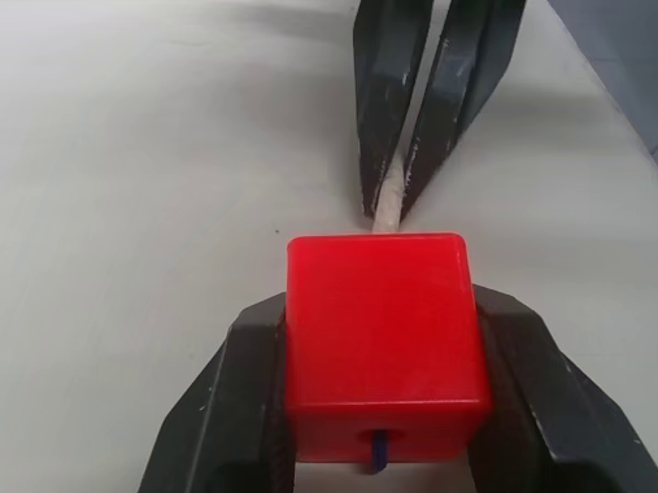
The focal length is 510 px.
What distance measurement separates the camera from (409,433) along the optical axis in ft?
0.25

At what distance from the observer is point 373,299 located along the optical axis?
0.08m

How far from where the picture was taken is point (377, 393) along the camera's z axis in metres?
0.07

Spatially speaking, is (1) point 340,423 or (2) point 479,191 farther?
(2) point 479,191

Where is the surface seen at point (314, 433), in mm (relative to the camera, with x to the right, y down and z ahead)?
(-2, 28, 76)

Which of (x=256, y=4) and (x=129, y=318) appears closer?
(x=129, y=318)

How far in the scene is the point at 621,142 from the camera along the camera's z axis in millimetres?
132

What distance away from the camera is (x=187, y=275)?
108 mm

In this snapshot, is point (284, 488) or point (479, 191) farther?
point (479, 191)

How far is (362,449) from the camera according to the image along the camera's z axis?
0.267ft

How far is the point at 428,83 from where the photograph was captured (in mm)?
113

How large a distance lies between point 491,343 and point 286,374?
29mm

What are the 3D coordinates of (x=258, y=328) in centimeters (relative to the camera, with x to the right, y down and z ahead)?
(-1.0, 1.2, 7.5)

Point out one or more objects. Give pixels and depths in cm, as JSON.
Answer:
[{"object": "red cube", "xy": [384, 323], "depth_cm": 7.4}]

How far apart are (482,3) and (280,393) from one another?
92 mm

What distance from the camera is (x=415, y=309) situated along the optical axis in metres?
0.07

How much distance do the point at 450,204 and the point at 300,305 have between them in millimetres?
56

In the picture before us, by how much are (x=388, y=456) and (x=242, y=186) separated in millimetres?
70
